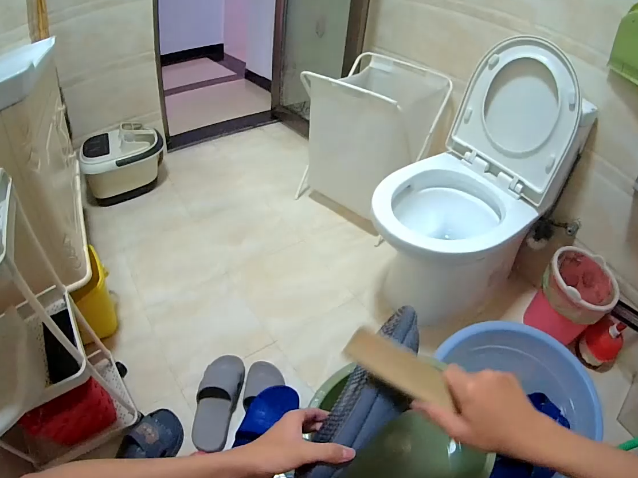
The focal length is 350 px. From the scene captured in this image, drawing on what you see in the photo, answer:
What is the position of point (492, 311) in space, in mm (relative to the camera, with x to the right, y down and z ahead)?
(597, 253, 1101)

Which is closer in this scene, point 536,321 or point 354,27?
point 536,321

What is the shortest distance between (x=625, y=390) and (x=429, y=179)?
1057 millimetres

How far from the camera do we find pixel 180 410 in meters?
0.755

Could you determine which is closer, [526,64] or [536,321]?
[526,64]

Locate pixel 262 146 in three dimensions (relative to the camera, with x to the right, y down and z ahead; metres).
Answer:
(-0.275, -0.445, 1.647)

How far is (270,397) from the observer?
0.739 meters

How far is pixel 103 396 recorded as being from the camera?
647 millimetres

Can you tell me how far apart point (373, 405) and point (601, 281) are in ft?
3.463

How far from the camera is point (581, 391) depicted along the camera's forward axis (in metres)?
0.647

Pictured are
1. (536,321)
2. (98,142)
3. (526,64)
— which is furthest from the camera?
(98,142)

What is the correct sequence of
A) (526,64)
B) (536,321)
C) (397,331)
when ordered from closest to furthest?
(397,331) → (526,64) → (536,321)

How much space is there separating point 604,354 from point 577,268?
1.070 ft

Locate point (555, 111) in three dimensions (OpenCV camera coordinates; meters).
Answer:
(0.602, -0.336, 0.718)

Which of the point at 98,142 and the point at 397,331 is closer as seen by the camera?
the point at 397,331

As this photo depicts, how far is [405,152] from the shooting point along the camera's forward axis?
3.621 ft

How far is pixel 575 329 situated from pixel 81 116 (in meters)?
2.053

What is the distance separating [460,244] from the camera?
766mm

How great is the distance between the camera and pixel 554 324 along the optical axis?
994mm

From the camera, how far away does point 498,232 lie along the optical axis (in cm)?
80.0

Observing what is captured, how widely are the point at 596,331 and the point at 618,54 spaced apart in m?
0.889

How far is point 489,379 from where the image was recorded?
299 millimetres

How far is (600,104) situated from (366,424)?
1076mm
